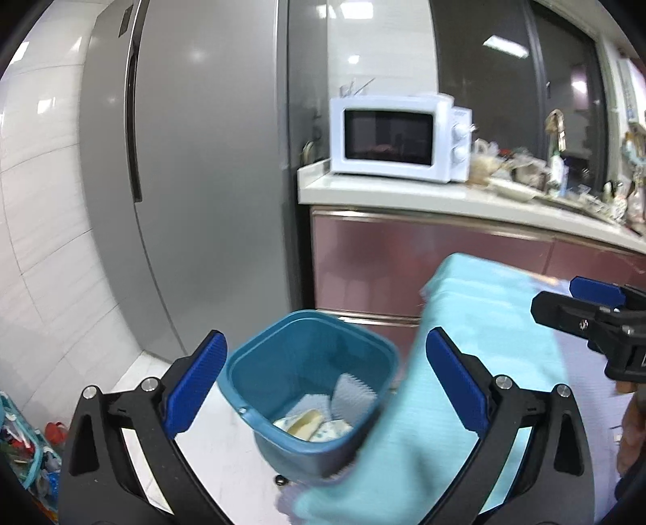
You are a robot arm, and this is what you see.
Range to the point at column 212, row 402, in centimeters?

I'd say 94 cm.

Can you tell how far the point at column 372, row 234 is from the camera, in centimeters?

62 cm, roughly.

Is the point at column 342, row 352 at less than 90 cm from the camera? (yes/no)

yes

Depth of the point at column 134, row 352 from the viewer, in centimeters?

107 cm or so.

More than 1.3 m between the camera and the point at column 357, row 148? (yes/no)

no

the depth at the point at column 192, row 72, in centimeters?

Looks like 45 cm.

